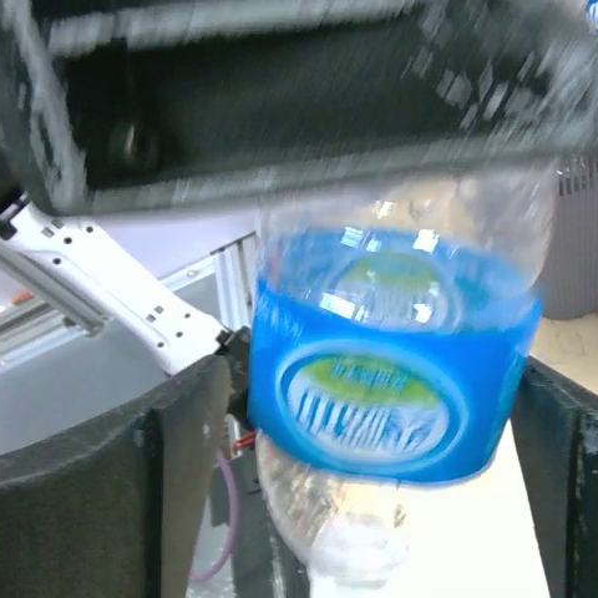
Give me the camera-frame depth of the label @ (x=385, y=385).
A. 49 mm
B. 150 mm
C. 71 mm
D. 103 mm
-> D. 103 mm
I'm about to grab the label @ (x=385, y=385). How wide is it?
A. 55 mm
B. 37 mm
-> A. 55 mm
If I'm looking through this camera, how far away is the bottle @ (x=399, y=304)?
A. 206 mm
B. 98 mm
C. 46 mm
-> B. 98 mm
